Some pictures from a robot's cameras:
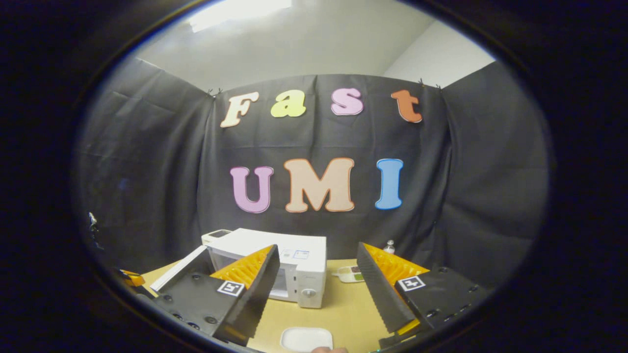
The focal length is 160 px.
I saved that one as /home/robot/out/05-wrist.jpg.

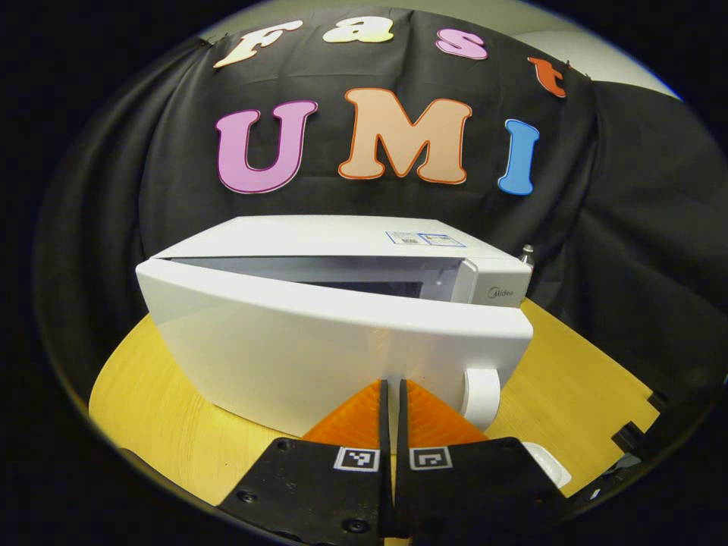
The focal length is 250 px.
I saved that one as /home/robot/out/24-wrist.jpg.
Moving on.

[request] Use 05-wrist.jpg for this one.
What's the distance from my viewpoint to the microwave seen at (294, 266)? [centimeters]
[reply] 38.7 cm.
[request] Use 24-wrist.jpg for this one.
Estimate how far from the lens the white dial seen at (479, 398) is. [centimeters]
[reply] 11.4 cm.
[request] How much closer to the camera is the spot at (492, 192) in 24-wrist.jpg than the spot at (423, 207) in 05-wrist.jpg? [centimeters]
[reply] 22.5 cm.
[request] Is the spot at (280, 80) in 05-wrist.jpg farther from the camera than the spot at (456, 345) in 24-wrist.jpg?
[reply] Yes.
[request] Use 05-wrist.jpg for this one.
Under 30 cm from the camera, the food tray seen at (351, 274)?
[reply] No.
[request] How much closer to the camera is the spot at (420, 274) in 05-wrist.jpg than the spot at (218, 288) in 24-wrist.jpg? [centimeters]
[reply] 7.3 cm.
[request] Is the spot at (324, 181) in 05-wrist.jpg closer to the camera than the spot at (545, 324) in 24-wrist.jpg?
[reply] No.
